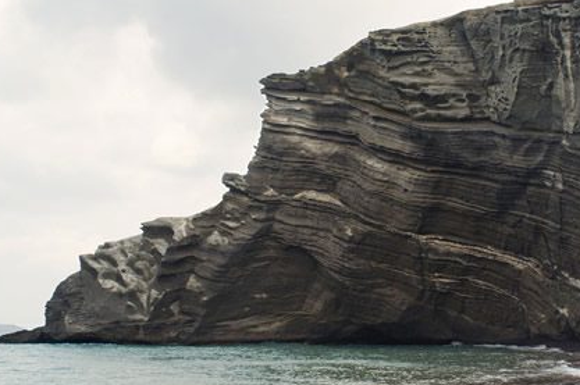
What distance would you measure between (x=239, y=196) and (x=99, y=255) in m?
11.9

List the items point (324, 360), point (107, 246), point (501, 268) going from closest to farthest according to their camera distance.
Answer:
1. point (324, 360)
2. point (501, 268)
3. point (107, 246)

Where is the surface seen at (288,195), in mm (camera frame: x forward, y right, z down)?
(45695, -58, 156)

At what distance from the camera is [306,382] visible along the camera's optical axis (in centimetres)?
2332

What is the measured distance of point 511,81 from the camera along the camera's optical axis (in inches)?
1582

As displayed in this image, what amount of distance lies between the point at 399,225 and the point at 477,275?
15.5ft

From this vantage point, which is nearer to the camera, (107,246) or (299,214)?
(299,214)

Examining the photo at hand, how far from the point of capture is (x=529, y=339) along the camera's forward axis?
134 feet

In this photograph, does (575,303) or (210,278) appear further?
(210,278)

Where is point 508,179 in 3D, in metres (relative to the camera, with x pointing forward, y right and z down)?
(40.47, 10.88, -0.63)

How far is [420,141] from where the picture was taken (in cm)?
4228

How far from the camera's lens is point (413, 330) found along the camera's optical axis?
1765 inches

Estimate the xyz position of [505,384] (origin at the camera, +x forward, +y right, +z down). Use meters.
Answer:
(20.86, 5.55, 4.95)

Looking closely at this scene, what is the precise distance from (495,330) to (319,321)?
1023cm

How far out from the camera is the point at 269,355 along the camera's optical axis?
3758cm

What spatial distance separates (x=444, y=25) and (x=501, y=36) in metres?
3.39

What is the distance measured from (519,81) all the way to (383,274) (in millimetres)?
12217

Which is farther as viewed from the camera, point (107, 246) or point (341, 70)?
point (107, 246)

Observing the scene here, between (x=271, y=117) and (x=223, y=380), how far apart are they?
24190 millimetres

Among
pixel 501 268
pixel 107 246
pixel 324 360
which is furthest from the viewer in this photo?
pixel 107 246

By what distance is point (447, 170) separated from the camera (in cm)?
4203

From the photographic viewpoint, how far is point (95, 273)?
53.4 m

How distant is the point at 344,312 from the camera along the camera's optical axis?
45665mm
